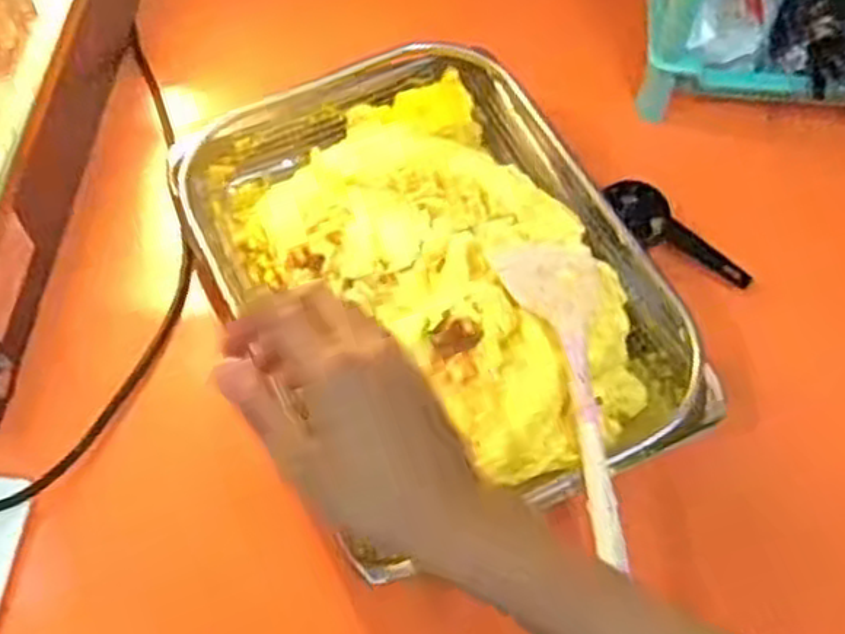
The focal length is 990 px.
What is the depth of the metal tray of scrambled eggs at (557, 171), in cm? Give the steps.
Edges: (166, 178), (725, 391)
Actual size ≈ 42.9 cm
Apparent size = √((725 − 166)² + (391 − 178)²) = 598 px
Distance from the camera = focal length × actual size / apparent size = 990 × 42.9 / 598 = 71.0 cm
